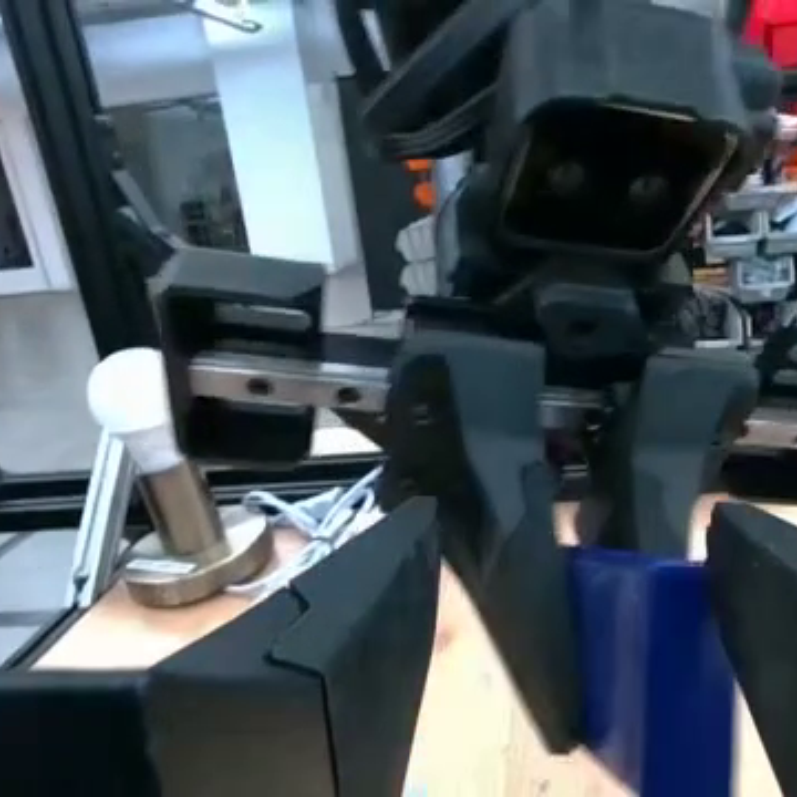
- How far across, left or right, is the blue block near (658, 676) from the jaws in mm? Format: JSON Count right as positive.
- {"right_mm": 12}
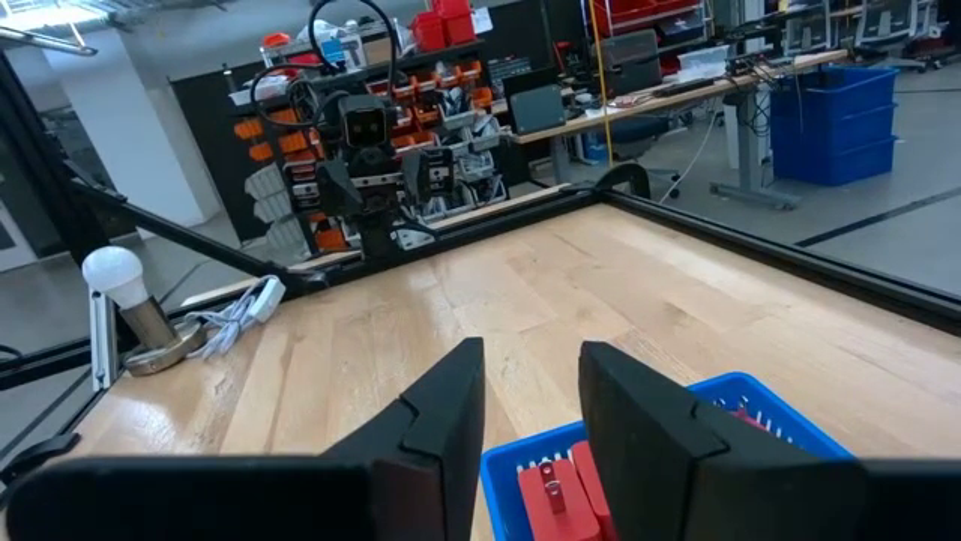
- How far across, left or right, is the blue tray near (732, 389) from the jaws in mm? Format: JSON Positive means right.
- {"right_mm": 121}
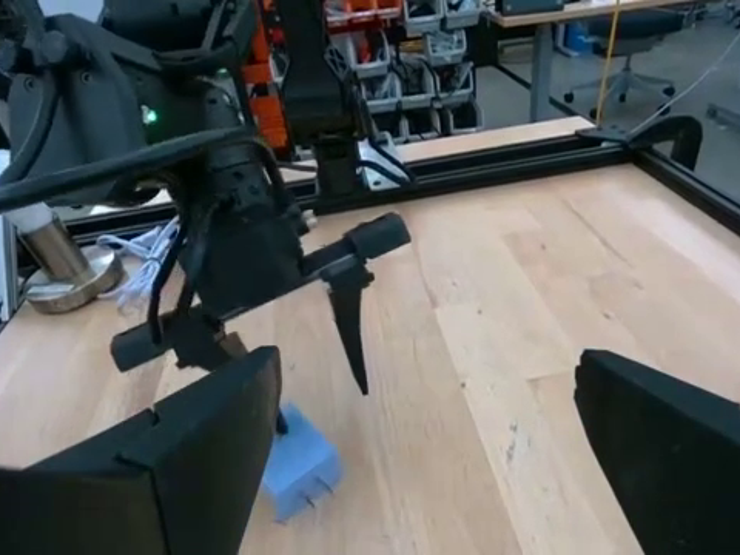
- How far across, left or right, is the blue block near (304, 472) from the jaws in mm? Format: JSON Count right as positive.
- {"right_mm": -53}
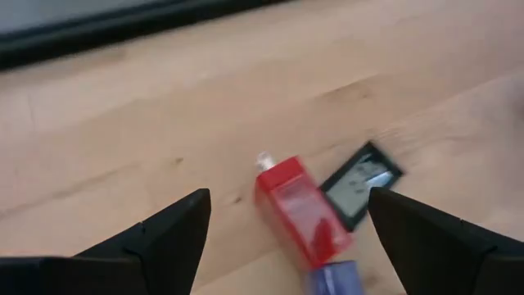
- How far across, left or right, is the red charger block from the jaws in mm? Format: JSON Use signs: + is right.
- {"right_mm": 8}
